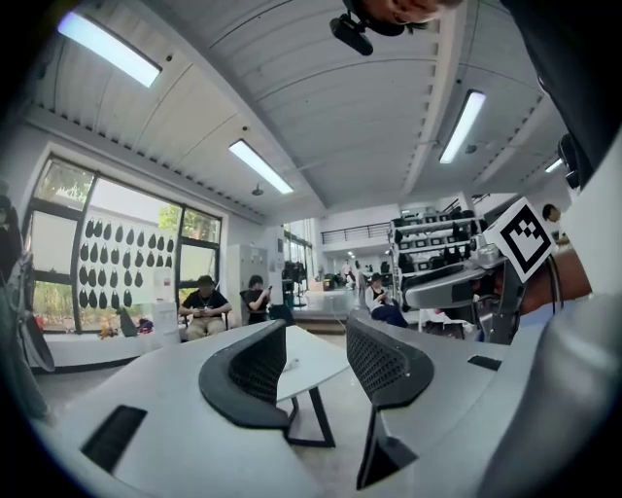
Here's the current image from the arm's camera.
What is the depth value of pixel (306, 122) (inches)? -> roughly 57.1 inches
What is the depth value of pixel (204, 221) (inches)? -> roughly 109.3 inches
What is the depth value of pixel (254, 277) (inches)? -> roughly 99.4 inches
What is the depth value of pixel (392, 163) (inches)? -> roughly 88.0 inches
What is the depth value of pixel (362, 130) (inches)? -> roughly 62.9 inches
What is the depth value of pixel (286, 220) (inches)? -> roughly 156.2 inches
